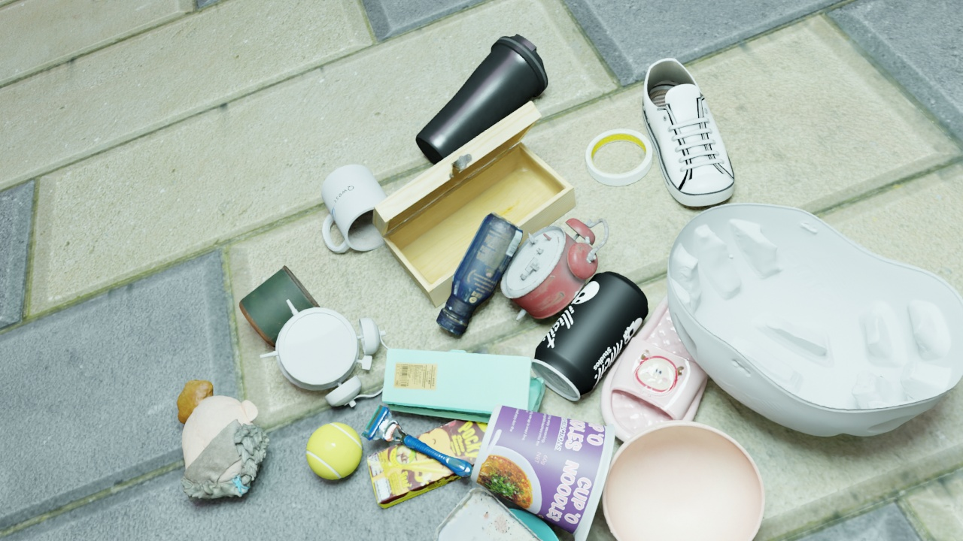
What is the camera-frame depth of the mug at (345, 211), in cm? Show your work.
Edges: (353, 164), (353, 250)
Real span across the line of sight ~ 12.6 cm
Span in pixels = 250 - 164 = 86 px
Focal length ~ 690 px
Distance from the camera = focal length * real span / span in pixels = 690 * 12.6 / 86 = 101.1 cm
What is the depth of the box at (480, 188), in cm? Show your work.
Edges: (376, 227), (540, 114)
Real span across the line of sight ~ 27.2 cm
Span in pixels = sqrt((540 - 376)**2 + (227 - 114)**2) = 199 px
Distance from the camera = focal length * real span / span in pixels = 690 * 27.2 / 199 = 94.3 cm
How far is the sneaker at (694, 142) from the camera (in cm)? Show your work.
Edges: (658, 60), (711, 205)
Real span across the line of sight ~ 21.2 cm
Span in pixels = sqrt((711 - 658)**2 + (205 - 60)**2) = 154 px
Distance from the camera = focal length * real span / span in pixels = 690 * 21.2 / 154 = 95.0 cm
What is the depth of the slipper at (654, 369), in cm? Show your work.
Edges: (642, 326), (691, 420)
Real span across the line of sight ~ 12.2 cm
Span in pixels = sqrt((691 - 642)**2 + (420 - 326)**2) = 106 px
Distance from the camera = focal length * real span / span in pixels = 690 * 12.2 / 106 = 79.4 cm
